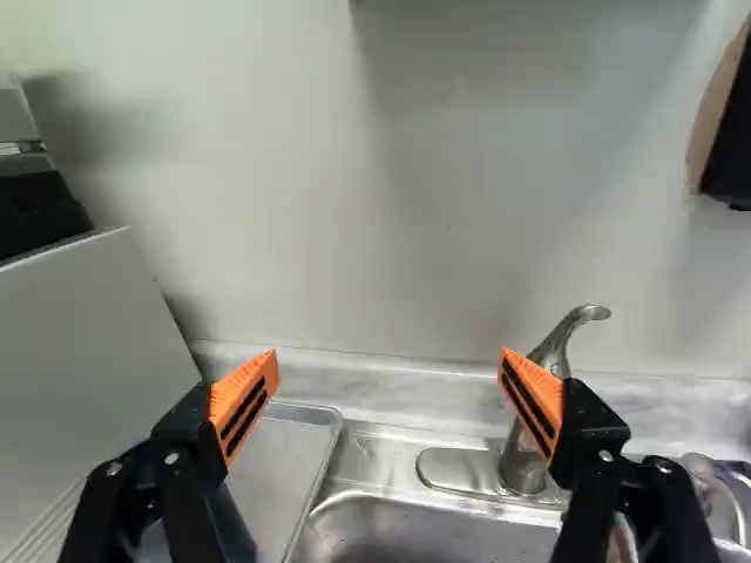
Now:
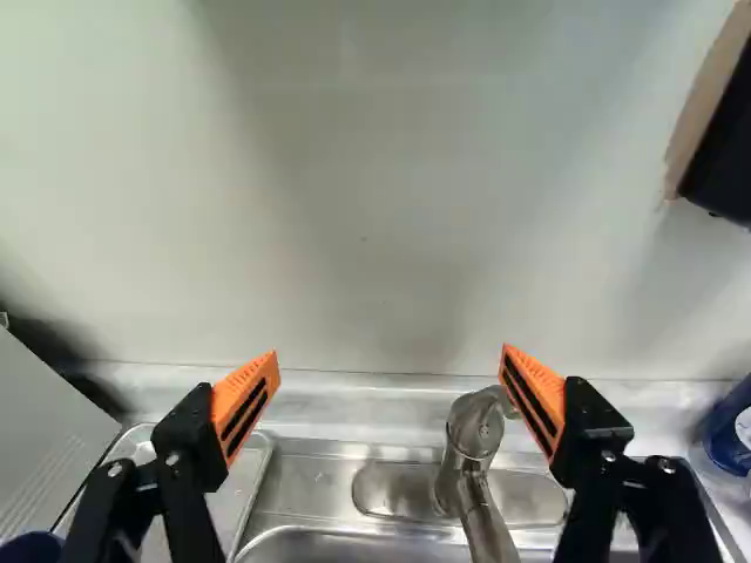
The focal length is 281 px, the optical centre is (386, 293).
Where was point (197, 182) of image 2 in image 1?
[335, 182]
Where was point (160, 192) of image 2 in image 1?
[305, 190]
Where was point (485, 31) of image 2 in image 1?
[550, 81]
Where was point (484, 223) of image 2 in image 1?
[546, 214]
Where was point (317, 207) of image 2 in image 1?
[418, 201]
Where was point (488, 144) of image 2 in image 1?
[551, 154]
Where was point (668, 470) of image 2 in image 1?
on the gripper
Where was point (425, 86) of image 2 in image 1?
[508, 115]
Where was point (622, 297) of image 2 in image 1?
[666, 283]
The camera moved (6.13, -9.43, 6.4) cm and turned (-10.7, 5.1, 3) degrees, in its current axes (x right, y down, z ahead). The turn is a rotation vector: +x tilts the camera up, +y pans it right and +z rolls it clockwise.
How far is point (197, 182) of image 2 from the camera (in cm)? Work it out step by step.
In image 1: (335, 182)
Lens distortion: small
With the camera's turn undone = (335, 182) rotated by (10.7, -5.1, -3) degrees = (294, 116)
Shift in x = 294 - 197 = 97 px
Pixels from centre = 294 - 386 = -92 px
Depth = (focal length · move right - pixels from centre · move ahead) / shift = (281 · 6.13 - (-92) · 6.4) / 97 = (1722.53 - (-588.8)) / 97 = 2311.33 / 97 = 23.8 cm
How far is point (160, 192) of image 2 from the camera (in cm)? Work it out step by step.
In image 1: (305, 190)
Lens distortion: small
With the camera's turn undone = (305, 190) rotated by (10.7, -5.1, -3) degrees = (260, 126)
Shift in x = 260 - 160 = 100 px
Pixels from centre = 260 - 386 = -126 px
Depth = (focal length · move right - pixels from centre · move ahead) / shift = (281 · 6.13 - (-126) · 6.4) / 100 = (1722.53 - (-806.4)) / 100 = 2528.93 / 100 = 25.3 cm
